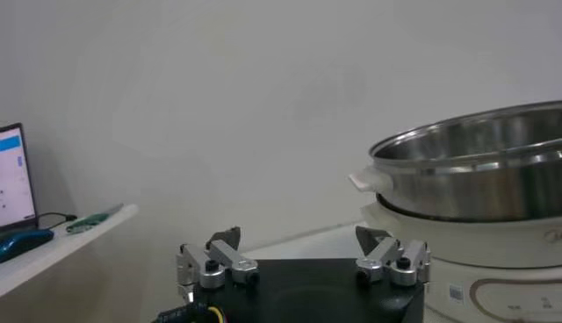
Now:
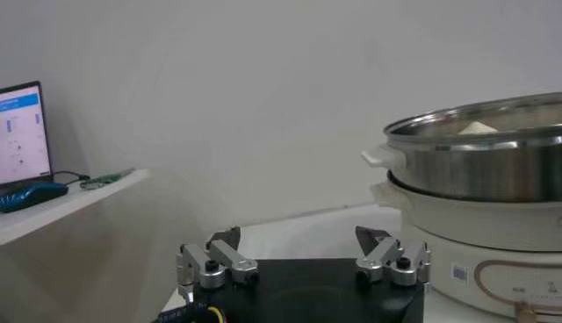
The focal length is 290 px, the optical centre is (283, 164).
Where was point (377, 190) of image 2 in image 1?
[367, 211]
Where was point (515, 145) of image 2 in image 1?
[497, 165]
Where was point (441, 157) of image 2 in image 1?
[426, 180]
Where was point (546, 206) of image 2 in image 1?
[532, 223]
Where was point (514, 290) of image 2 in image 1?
[509, 307]
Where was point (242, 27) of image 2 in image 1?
[223, 57]
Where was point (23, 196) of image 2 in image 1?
[6, 247]
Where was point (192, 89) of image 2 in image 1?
[177, 120]
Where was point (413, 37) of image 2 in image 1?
[390, 55]
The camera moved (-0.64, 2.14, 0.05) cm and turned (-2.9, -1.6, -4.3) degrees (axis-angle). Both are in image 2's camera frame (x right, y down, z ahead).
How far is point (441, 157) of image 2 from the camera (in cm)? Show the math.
Same point in image 1: (426, 180)
Lens distortion: small
Without the rotation = (426, 180) rotated by (2.9, 1.6, 4.3) degrees = (435, 177)
Disparity in y = 177 - 157 = 20 px
Pixels from centre = 177 - 164 = 13 px
Depth = (focal length * move down - pixels from centre * move ahead) / disparity = (290 * 2.14 - 13 * 0.05) / 20 = (620.6 - 0.65) / 20 = 619.95 / 20 = 31.0 cm
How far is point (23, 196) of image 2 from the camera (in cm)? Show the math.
Same point in image 1: (6, 247)
Lens distortion: small
Without the rotation = (6, 247) rotated by (2.9, 1.6, 4.3) degrees = (19, 210)
Disparity in y = 210 - 196 = 14 px
Pixels from centre = 210 - 164 = 46 px
Depth = (focal length * move down - pixels from centre * move ahead) / disparity = (290 * 2.14 - 46 * 0.05) / 14 = (620.6 - 2.3) / 14 = 618.3 / 14 = 44.2 cm
